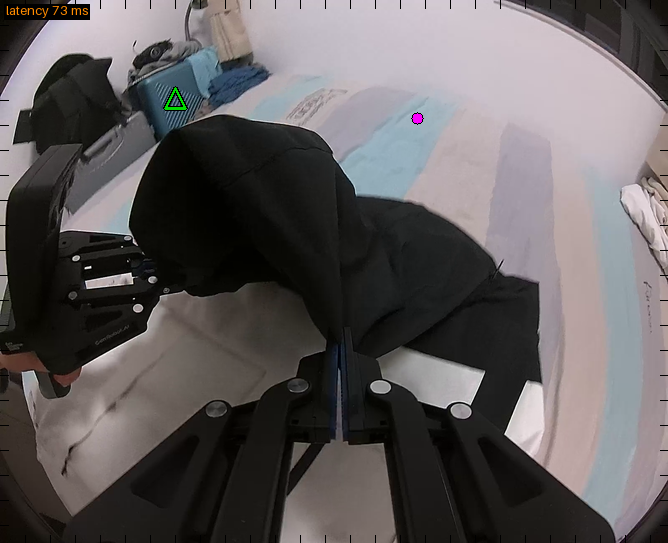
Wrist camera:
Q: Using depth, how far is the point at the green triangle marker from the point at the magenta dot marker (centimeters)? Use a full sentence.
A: A string stretched from the point at the green triangle marker to the point at the magenta dot marker would measure 88.3 cm.
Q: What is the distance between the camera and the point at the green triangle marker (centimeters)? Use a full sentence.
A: Looking through the camera, the point at the green triangle marker is about 67.2 cm away.
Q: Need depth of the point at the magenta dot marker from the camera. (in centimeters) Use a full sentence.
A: Looking through the camera, the point at the magenta dot marker is about 54.5 cm away.
